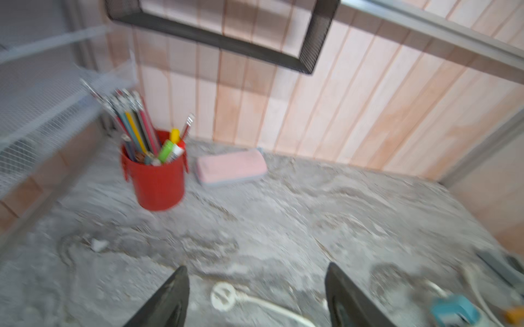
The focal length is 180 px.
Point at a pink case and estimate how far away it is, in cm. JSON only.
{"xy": [243, 166], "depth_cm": 42.6}
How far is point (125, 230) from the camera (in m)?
0.313
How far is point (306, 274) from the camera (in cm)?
33.2
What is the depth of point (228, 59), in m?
0.414
